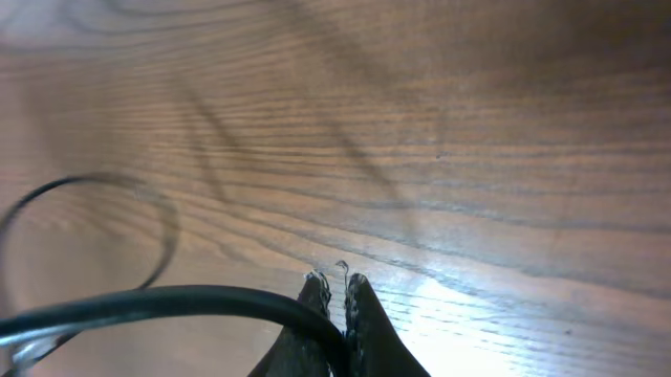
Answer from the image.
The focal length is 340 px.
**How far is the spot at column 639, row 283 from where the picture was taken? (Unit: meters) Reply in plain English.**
About 0.156 metres from the camera.

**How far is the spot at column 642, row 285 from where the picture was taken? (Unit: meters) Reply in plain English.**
About 0.156 metres from the camera.

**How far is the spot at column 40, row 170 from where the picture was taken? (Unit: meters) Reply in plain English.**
About 0.435 metres from the camera.

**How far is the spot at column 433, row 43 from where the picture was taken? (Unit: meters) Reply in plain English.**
About 0.192 metres from the camera.

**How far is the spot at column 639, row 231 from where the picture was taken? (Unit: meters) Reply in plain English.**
About 0.155 metres from the camera.

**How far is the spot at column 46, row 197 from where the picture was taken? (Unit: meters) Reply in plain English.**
About 0.432 metres from the camera.

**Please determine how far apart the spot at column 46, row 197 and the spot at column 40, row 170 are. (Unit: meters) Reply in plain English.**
The distance is about 0.037 metres.

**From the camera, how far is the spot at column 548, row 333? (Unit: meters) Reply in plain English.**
Looks like 0.175 metres.

